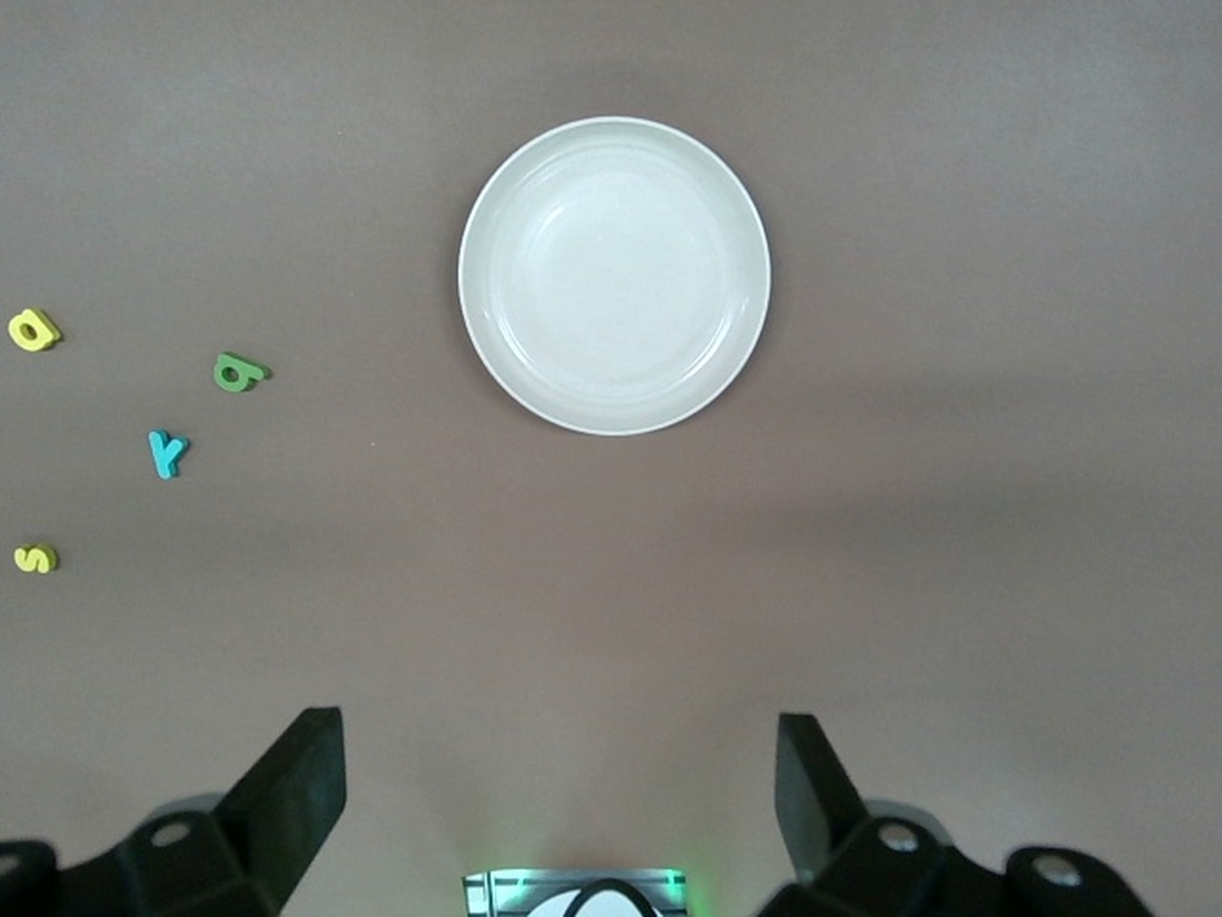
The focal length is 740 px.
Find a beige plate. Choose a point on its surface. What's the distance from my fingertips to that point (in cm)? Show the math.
Where the fingertips would meet: pixel (567, 730), depth ≈ 16.4 cm
Beige plate: pixel (611, 277), depth ≈ 48.8 cm
Forward = object depth − fingertip depth = 48.8 − 16.4 = 32.4 cm
Right of the fingertips ≈ 0.8 cm
Down from the fingertips ≈ -18.1 cm
Total distance = √(forward² + right² + down²) = √(32.4² + 0.8² + (-18.1)²) = 37.1 cm
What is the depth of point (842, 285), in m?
0.494
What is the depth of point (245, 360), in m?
0.506
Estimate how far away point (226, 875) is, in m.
0.100
